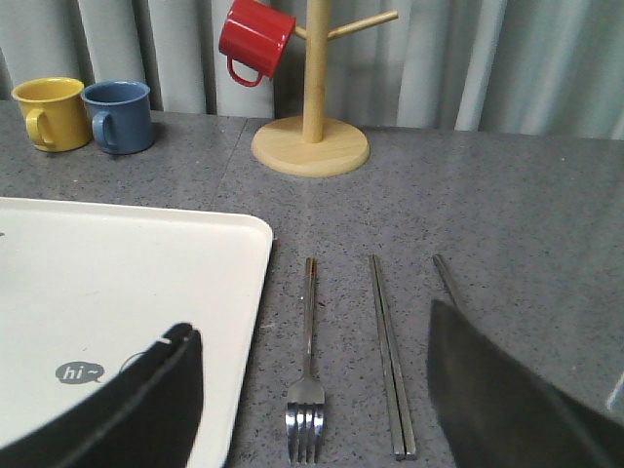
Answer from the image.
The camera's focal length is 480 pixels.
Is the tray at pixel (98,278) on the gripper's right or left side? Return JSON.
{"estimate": "left"}
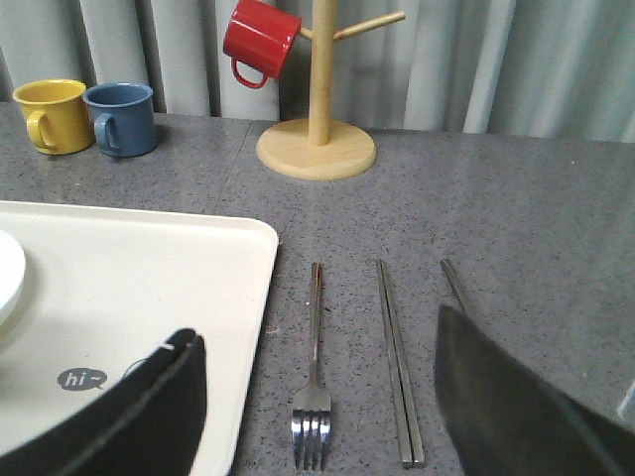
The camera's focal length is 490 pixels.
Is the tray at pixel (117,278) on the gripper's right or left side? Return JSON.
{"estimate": "left"}
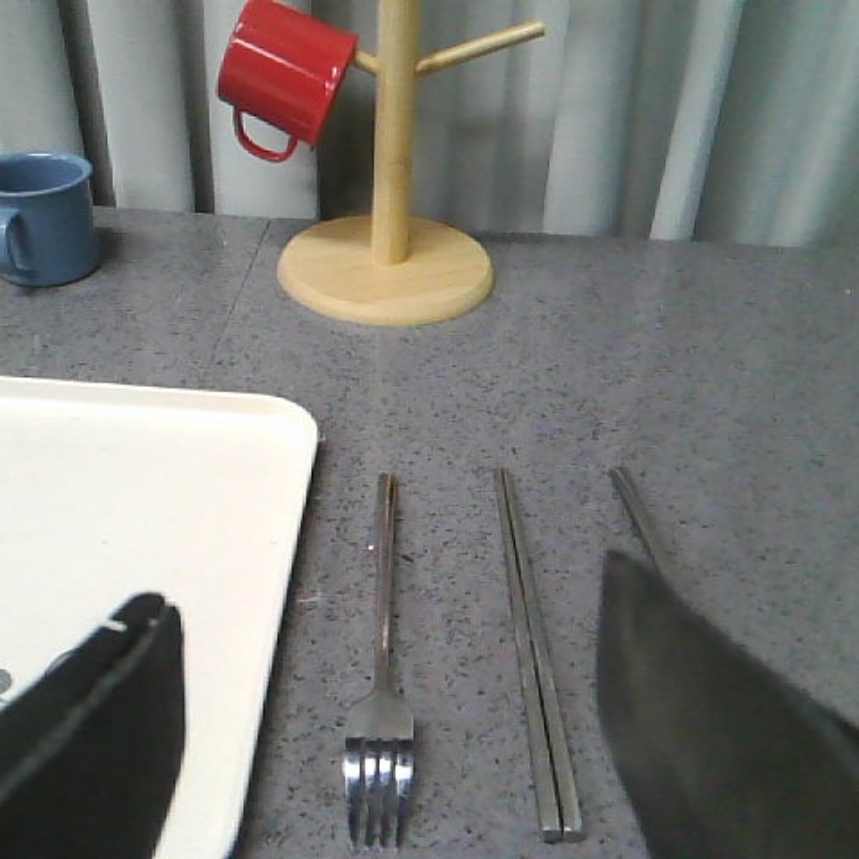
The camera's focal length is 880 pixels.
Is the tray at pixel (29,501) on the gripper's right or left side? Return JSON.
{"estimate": "left"}
